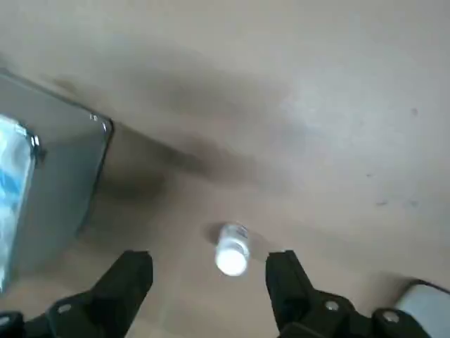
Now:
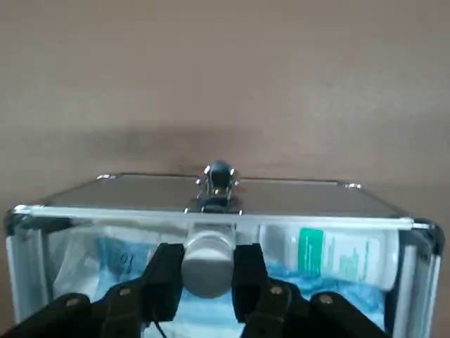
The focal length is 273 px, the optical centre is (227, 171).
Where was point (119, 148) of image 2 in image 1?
out of view
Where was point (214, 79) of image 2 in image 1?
out of view
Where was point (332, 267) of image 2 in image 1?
out of view
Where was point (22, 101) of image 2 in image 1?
out of view
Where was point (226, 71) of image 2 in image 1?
out of view
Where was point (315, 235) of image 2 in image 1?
out of view
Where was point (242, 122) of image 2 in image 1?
[32, 34]
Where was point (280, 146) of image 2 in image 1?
[60, 69]
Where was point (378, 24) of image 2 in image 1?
out of view
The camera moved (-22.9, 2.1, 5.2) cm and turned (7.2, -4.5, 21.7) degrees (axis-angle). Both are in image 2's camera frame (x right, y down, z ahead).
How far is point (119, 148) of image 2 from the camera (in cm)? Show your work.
Match in image 1: out of view, so can't triangulate
Estimated depth ~ 27.4 cm
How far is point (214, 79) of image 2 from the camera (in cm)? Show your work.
Match in image 1: out of view, so can't triangulate
Estimated depth ~ 25.6 cm
